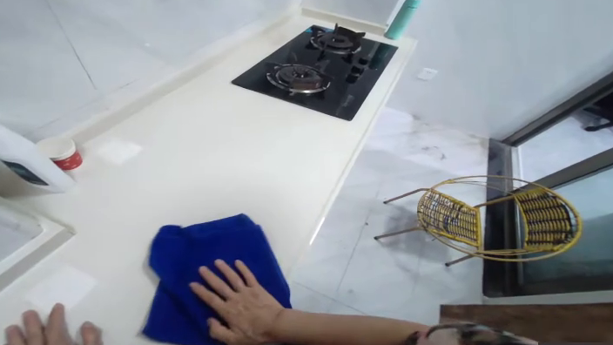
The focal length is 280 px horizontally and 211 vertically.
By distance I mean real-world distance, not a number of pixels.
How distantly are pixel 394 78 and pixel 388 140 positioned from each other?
1026mm

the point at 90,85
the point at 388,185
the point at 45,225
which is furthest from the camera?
the point at 388,185

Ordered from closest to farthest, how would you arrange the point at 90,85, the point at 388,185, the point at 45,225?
the point at 45,225 → the point at 90,85 → the point at 388,185

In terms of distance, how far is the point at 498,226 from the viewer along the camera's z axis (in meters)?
1.81

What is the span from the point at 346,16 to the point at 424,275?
1613mm

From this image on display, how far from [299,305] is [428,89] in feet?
6.32

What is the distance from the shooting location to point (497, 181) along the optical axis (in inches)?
79.68

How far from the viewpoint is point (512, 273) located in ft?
5.25

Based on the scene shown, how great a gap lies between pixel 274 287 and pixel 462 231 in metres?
1.19

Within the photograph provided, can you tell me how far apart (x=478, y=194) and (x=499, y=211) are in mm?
163

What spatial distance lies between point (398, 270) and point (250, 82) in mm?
1257

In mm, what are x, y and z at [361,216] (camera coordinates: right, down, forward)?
(281, 304, 1581)

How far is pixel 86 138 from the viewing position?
1.974 feet

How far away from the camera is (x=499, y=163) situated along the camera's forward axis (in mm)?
2191

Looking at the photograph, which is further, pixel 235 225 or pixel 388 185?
pixel 388 185

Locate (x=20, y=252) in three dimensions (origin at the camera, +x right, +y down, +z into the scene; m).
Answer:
(-0.437, 0.163, 0.393)

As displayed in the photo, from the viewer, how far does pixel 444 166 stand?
2.04 metres

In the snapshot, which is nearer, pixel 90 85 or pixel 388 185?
pixel 90 85

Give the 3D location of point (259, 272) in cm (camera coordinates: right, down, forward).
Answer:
(-8.5, 23.0, 50.3)

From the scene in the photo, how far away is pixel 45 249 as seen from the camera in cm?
43.1

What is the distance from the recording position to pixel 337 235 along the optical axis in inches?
58.26

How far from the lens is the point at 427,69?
76.02 inches
